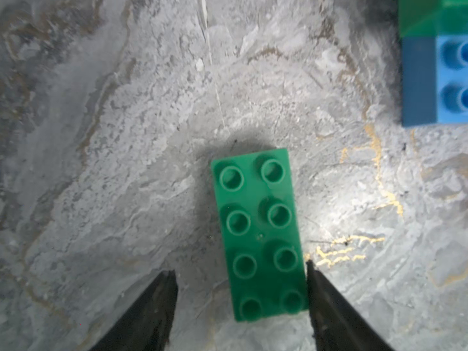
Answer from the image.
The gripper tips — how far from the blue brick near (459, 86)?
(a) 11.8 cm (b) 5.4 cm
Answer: (a)
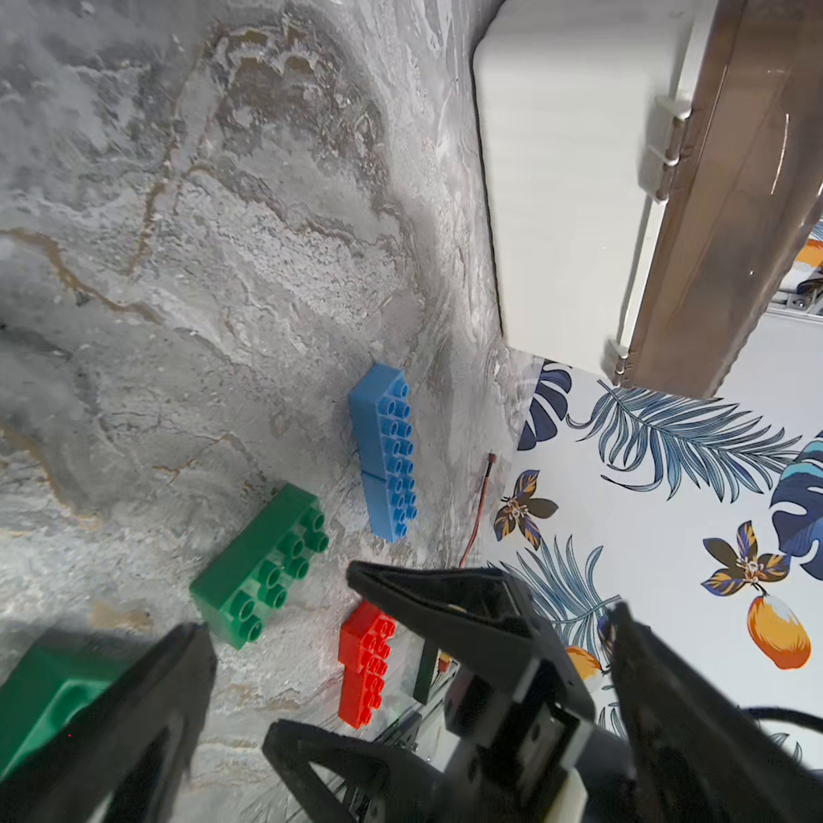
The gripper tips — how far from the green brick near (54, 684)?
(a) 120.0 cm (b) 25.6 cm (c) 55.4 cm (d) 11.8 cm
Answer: (d)
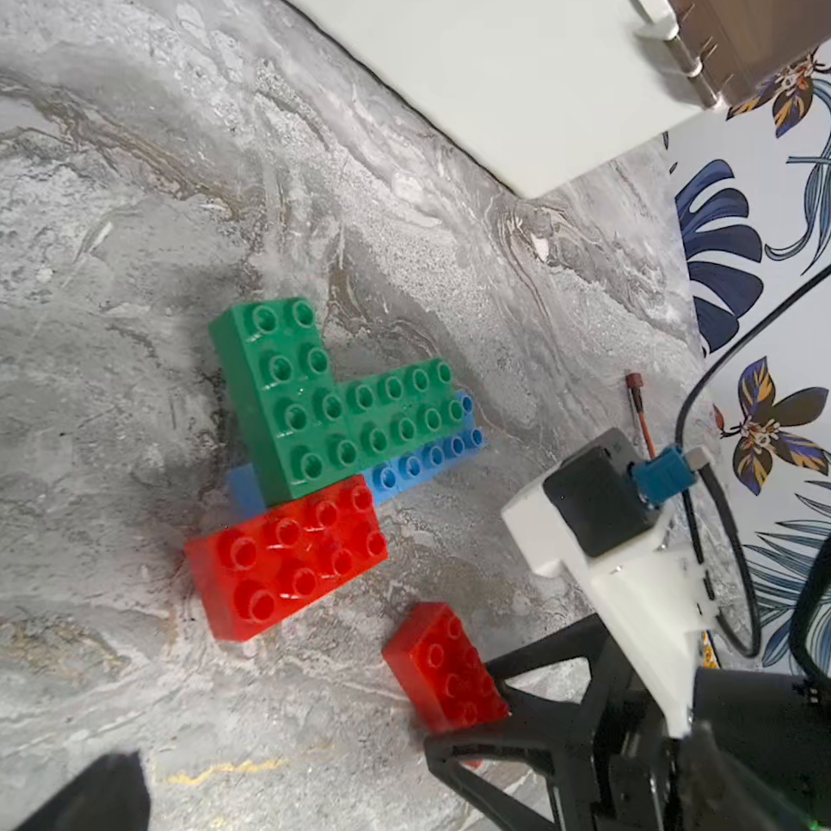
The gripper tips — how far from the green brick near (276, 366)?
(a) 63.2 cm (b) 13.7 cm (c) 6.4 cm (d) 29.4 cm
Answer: (b)
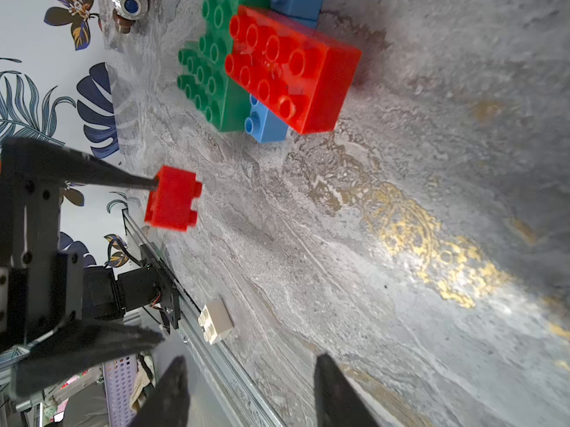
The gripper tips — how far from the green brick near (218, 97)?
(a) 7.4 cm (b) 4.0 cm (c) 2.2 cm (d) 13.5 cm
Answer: (d)
